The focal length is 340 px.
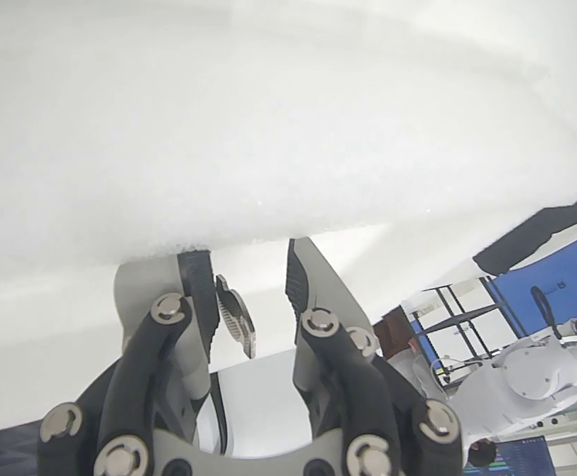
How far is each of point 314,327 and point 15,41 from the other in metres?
0.090

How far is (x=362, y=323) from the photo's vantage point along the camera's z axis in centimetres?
9.9

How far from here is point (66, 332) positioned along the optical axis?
0.486 feet

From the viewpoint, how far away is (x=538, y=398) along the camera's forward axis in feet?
1.759

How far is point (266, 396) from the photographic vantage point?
53.9cm

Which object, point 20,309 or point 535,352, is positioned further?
point 535,352

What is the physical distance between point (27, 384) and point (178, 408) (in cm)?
13.0

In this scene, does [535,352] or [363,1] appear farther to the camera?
[535,352]

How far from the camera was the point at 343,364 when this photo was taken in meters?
0.080

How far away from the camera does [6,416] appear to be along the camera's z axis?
0.498 ft

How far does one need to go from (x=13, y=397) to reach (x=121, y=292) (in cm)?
12.1

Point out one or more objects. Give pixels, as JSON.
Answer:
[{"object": "small metal key", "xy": [235, 316]}]

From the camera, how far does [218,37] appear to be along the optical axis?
7.5cm

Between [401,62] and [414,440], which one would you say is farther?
[401,62]

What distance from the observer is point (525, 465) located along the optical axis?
3810 millimetres

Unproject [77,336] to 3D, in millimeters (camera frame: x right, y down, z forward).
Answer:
(-103, 49, 154)

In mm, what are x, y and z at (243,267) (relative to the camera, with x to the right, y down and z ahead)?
(-22, 15, 168)
